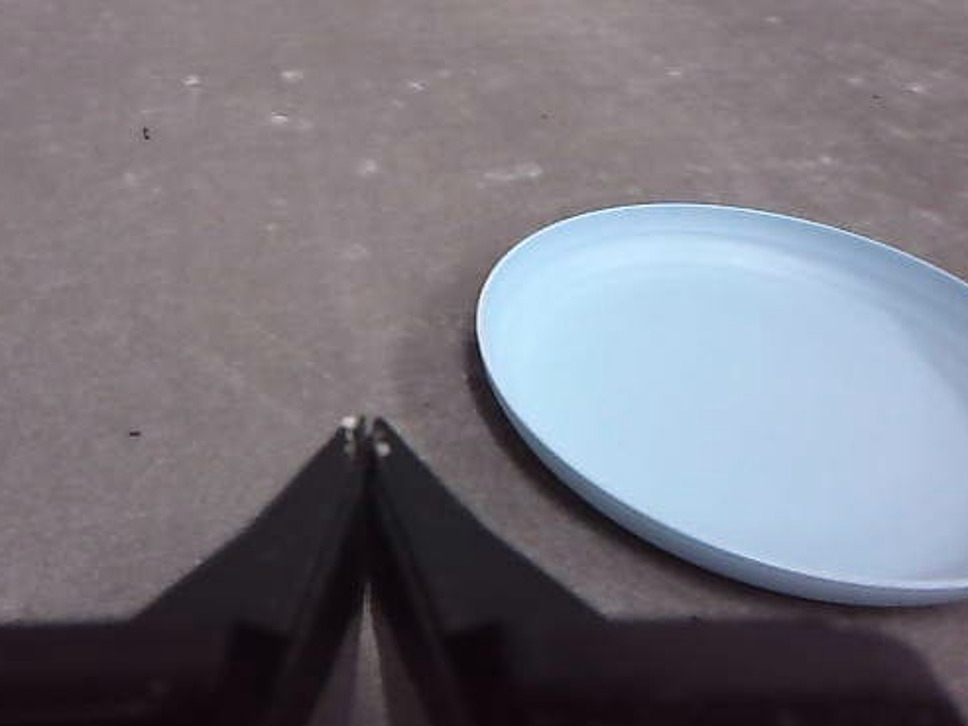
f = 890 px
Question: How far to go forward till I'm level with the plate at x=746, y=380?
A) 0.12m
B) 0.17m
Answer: B

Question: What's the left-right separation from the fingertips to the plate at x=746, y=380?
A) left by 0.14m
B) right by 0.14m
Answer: B

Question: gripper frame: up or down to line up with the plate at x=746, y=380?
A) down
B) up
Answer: A

